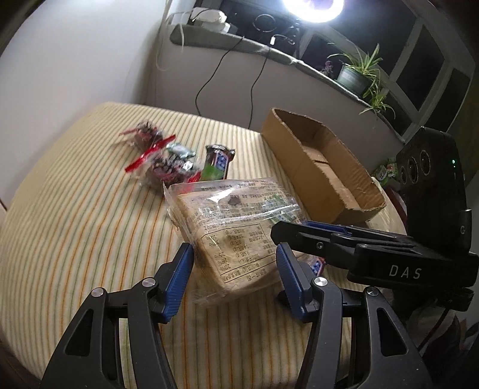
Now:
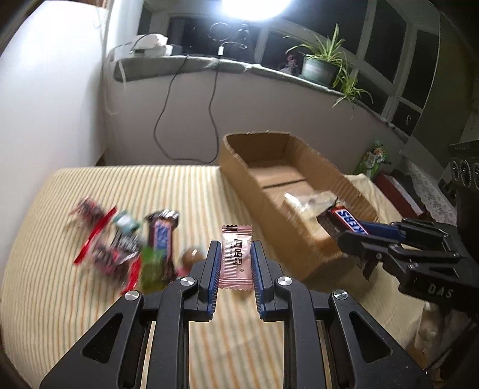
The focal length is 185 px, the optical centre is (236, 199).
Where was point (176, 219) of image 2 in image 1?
[232, 154]
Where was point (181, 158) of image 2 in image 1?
hidden
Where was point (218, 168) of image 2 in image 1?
[259, 133]
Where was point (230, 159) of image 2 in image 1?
[275, 126]
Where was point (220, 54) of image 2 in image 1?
[272, 43]
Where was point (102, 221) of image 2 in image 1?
[160, 143]
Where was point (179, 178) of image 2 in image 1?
[228, 131]
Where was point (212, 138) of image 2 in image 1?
[247, 114]
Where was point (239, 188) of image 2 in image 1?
[278, 151]
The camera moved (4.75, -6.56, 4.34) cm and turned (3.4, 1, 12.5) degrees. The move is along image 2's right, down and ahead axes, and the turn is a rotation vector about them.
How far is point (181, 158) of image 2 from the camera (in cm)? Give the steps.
Same point in image 1: hidden, so can't triangulate
Estimated depth ≈ 63.6 cm
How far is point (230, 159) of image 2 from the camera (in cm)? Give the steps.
Same point in image 1: (275, 126)
Lens distortion: too large to triangulate
Estimated depth ≈ 27.9 cm
